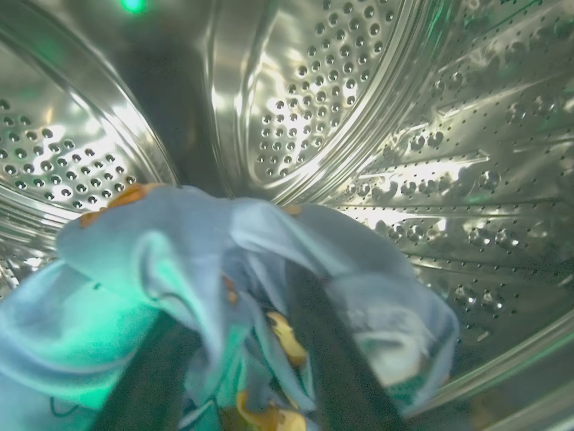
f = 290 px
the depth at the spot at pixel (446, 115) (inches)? 10.0 inches.
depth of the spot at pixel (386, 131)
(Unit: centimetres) 29.3 centimetres.
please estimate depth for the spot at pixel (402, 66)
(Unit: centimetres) 27.2 centimetres.
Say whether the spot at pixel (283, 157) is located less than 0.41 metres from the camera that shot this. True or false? True.
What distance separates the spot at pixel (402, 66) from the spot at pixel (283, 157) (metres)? 0.138 metres.
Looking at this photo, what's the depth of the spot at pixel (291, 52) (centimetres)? 25.5 centimetres.
